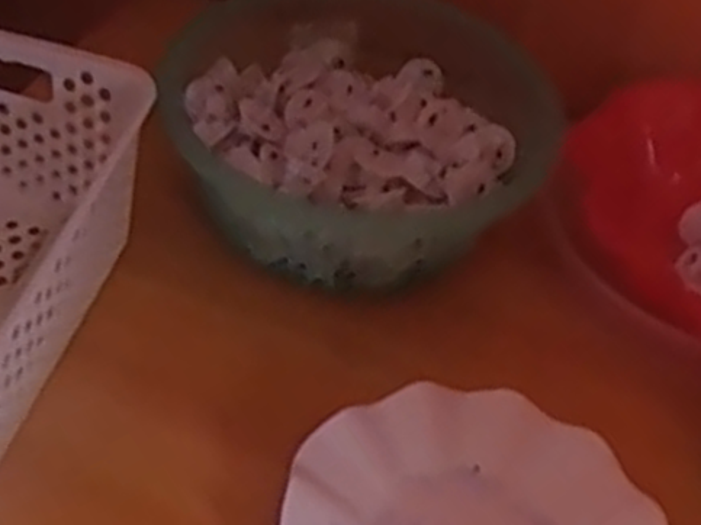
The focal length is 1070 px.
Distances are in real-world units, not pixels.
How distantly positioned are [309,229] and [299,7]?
204 millimetres

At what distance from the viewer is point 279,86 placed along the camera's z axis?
2.207 feet

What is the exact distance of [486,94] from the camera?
2.612 ft

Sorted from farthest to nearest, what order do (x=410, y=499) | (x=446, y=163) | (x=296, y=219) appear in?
1. (x=446, y=163)
2. (x=296, y=219)
3. (x=410, y=499)

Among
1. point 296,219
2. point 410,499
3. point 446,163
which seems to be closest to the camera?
point 410,499

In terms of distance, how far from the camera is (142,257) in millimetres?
673

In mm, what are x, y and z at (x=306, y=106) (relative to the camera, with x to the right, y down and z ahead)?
(-28, -96, 662)

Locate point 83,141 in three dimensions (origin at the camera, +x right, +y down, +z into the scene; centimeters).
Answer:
(-15.9, -7.2, 62.8)

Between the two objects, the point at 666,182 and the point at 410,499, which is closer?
the point at 410,499

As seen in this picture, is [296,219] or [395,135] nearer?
[296,219]

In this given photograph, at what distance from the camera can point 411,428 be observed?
1.852 feet

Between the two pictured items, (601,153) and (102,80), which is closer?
(102,80)

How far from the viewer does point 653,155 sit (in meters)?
0.74

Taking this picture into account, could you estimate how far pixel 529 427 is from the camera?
1.885ft

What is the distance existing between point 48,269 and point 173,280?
0.17 meters

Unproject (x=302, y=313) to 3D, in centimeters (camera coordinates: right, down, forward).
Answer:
(-2.9, 3.0, 62.9)

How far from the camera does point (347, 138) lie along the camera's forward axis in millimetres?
654

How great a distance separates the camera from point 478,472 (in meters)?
0.56

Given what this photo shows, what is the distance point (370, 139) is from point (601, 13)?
23.7 centimetres

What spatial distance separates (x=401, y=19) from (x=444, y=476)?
34.6cm

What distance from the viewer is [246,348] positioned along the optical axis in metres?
0.59

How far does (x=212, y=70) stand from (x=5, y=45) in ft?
0.45

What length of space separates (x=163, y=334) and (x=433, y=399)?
0.519 feet
